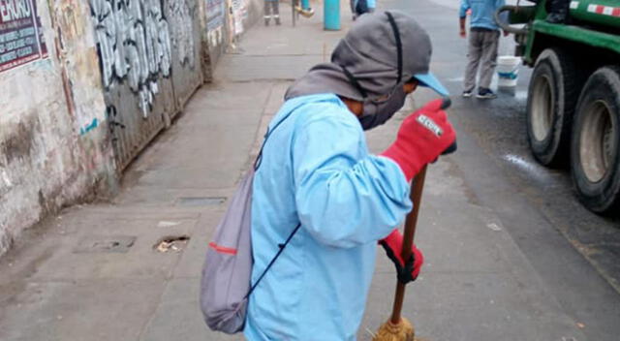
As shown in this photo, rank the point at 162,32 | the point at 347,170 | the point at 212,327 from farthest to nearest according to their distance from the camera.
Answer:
the point at 162,32, the point at 212,327, the point at 347,170

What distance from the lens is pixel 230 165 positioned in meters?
6.08

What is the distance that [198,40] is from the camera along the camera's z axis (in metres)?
9.55

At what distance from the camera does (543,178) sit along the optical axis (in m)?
5.55

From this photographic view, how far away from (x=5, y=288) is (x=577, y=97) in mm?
4919

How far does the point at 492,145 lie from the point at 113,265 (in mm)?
4496

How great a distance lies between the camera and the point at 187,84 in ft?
28.6

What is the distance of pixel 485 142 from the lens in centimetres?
668

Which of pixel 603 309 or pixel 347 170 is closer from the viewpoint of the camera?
pixel 347 170

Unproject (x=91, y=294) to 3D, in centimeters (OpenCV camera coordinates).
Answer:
(-131, 74, 343)

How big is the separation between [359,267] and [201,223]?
283 centimetres

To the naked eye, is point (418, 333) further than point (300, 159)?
Yes

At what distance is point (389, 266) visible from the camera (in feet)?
12.3

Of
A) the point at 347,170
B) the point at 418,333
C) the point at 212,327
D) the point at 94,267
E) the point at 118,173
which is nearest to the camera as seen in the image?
the point at 347,170

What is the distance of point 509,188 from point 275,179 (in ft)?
13.8

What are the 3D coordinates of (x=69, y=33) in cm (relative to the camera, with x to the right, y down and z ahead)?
(-191, -109, 455)

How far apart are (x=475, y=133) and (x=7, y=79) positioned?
520 cm

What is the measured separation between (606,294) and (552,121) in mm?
2375

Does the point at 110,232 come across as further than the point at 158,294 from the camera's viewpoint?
Yes

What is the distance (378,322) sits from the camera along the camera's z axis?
3.18 m

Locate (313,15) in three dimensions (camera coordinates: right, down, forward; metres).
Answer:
(0.12, -5.60, 20.62)

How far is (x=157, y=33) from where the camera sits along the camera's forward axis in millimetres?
7043

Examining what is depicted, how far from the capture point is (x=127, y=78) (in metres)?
5.98
